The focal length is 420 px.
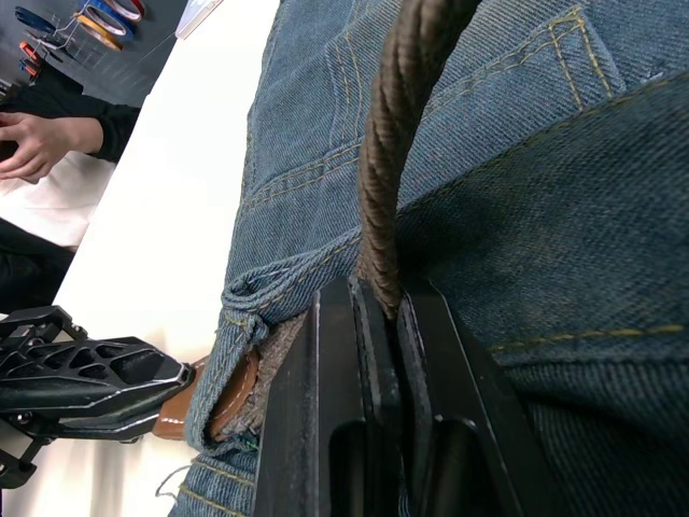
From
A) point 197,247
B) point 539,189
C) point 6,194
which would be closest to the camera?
point 539,189

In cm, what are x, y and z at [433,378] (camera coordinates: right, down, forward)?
(1.3, 1.8, 6.1)

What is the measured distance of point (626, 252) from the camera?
0.074m

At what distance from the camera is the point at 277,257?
0.483 feet

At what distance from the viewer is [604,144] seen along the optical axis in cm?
8.0

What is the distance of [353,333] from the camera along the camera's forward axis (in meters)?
0.068

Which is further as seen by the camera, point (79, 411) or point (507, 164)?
point (79, 411)

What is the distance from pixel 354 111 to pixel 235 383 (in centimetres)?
10.3

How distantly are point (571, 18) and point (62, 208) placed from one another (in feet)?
3.182

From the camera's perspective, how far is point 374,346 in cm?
6.6

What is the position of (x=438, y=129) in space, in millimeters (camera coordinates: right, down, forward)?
(27, -36, 121)

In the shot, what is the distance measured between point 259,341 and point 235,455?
3.4cm

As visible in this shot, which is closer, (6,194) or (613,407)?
(613,407)

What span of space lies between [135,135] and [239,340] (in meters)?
0.495

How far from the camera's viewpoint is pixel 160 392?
0.148 metres

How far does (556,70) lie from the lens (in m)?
0.103

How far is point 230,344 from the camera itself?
0.415 feet

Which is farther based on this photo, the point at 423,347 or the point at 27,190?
the point at 27,190

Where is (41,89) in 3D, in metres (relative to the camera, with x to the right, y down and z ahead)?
(-0.646, -0.349, 0.878)

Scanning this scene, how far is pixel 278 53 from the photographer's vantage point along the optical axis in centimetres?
23.5

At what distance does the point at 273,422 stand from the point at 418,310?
0.030 meters

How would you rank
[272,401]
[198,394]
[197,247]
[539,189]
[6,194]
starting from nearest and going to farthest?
1. [272,401]
2. [539,189]
3. [198,394]
4. [197,247]
5. [6,194]

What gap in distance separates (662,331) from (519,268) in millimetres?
27
